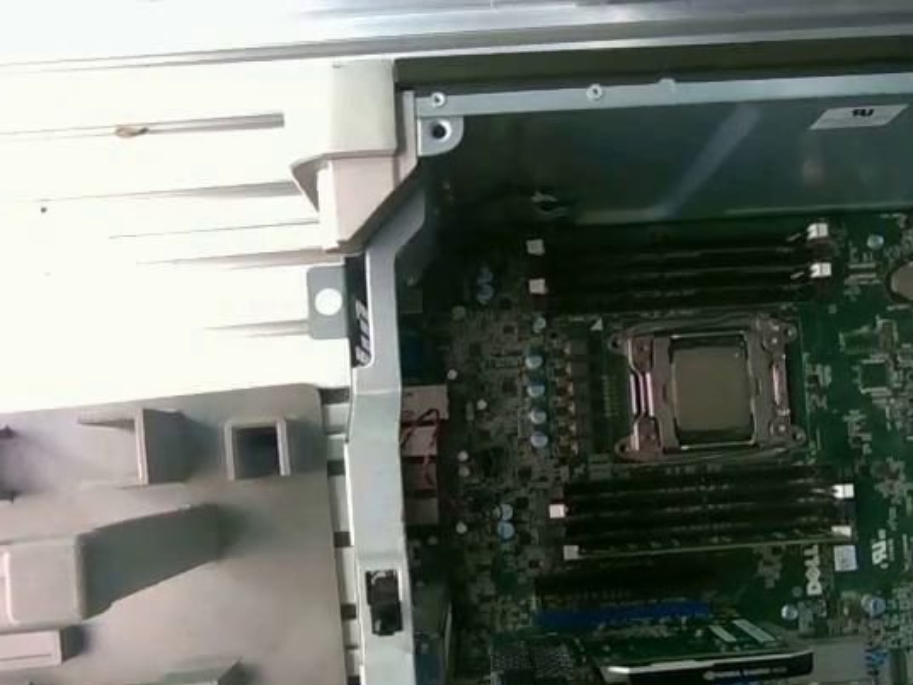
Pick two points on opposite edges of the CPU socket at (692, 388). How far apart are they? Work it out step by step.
Physical size ≈ 8.3 cm
Edge pixels: (631, 394), (786, 381)
Apparent size = √((786 - 631)² + (394 - 381)²) = 156 px
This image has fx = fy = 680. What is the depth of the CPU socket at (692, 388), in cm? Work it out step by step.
Distance = focal length × physical size / apparent size = 680 × 8.3 / 156 = 36.2 cm
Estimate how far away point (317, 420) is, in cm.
37.0
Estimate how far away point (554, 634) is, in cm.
34.6
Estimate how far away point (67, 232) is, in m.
0.375
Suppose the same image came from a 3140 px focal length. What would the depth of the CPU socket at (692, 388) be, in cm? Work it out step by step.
Distance = focal length × physical size / apparent size = 3140 × 8.3 / 156 = 167.1 cm
